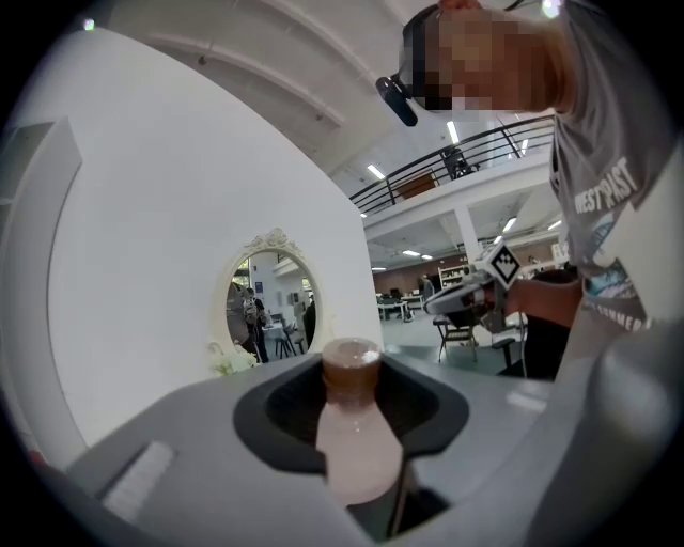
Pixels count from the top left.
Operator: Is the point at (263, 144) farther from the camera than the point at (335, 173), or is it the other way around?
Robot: the point at (335, 173)
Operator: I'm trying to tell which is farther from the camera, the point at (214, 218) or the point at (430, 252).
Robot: the point at (430, 252)
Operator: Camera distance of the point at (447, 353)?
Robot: about 2393 millimetres
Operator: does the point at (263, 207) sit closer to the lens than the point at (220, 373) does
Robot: no
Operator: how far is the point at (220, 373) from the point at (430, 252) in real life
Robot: about 7482 millimetres
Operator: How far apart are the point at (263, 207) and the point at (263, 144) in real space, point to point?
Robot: about 517 millimetres
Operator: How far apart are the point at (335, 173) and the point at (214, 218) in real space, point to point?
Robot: about 5875 millimetres
